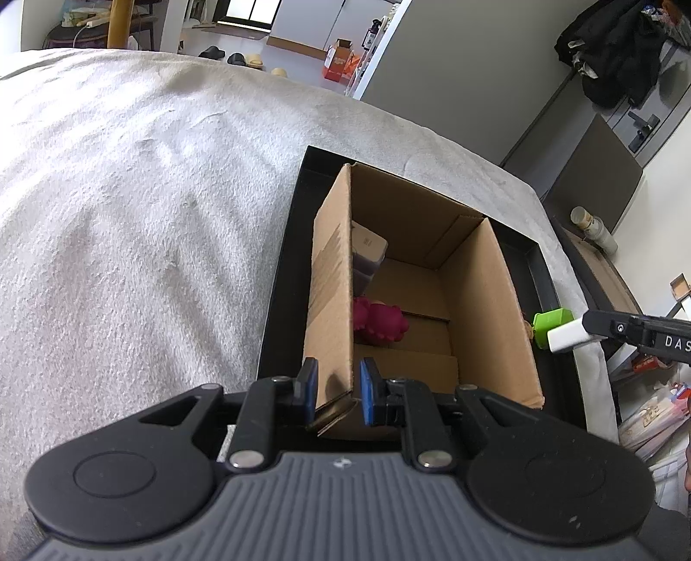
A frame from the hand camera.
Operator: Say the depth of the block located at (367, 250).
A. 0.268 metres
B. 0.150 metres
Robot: A. 0.268 metres
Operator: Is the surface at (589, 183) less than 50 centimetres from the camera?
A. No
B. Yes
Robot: A. No
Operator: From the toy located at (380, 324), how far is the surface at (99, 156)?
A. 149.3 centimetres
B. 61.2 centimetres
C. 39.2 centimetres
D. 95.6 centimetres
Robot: C. 39.2 centimetres
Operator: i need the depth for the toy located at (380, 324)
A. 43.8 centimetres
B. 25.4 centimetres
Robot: B. 25.4 centimetres
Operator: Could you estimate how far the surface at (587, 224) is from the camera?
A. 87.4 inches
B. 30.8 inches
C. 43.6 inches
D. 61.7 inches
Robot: B. 30.8 inches
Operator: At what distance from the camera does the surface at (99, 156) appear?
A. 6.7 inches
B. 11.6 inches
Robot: B. 11.6 inches
